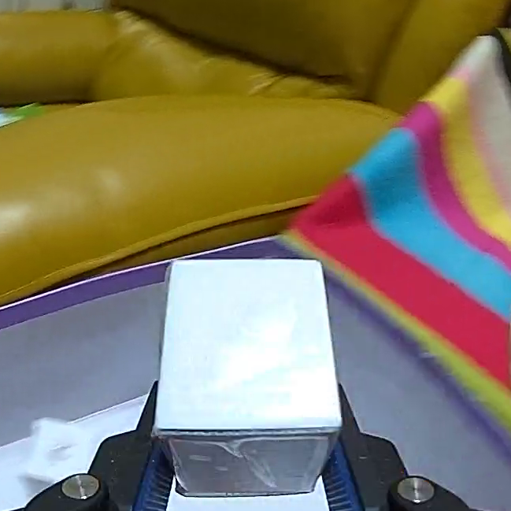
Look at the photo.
The physical width of the small white cube box at pixel [246, 394] comes out to 3.3 centimetres.
Of the small white cube box at pixel [246, 394] and the striped cloth at pixel [438, 227], the one with the larger depth is the striped cloth.
